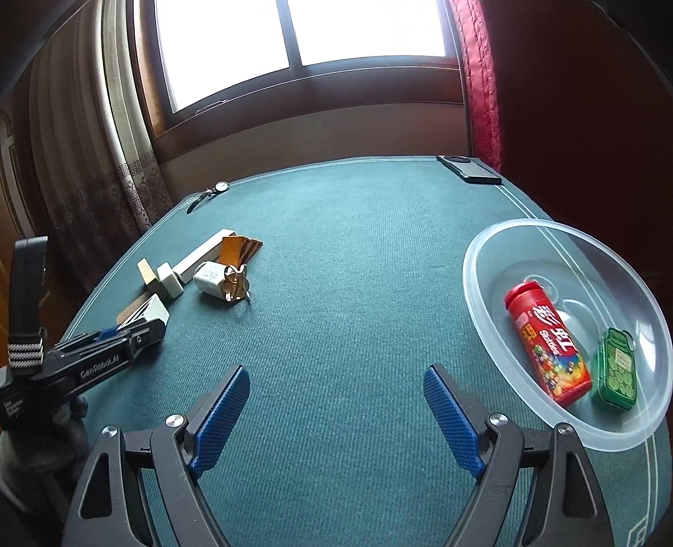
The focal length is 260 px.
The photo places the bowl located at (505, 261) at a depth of 8.1 inches.
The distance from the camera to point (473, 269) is 6.3 inches.
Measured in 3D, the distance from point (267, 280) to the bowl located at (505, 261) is 9.0 inches.
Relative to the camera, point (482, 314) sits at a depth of 5.3 inches.
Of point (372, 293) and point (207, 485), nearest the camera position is point (207, 485).
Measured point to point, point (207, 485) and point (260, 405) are 2.7 inches apart.
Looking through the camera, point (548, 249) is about 8.4 inches away.
